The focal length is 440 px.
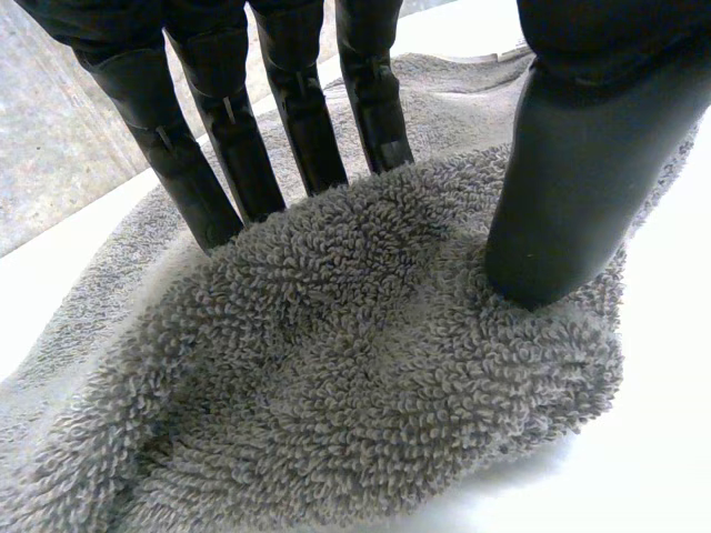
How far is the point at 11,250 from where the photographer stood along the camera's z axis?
1.769ft

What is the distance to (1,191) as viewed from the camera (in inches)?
20.64

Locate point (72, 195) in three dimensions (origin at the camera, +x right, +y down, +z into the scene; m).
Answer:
(-0.378, -0.099, 0.576)

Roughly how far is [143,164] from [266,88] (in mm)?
249

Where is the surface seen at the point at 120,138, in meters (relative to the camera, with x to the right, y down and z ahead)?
(-0.330, -0.185, 0.606)

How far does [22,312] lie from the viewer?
0.380 metres

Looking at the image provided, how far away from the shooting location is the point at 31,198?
546 millimetres

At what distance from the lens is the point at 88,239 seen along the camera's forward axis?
0.474 meters

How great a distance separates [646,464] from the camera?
171 mm

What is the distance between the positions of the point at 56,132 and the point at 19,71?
0.241 feet

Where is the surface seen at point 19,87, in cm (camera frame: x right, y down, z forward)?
(-40.6, -22.1, 52.1)

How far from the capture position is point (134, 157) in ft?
2.045

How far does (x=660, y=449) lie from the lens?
173 millimetres

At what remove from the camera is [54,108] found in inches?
21.56
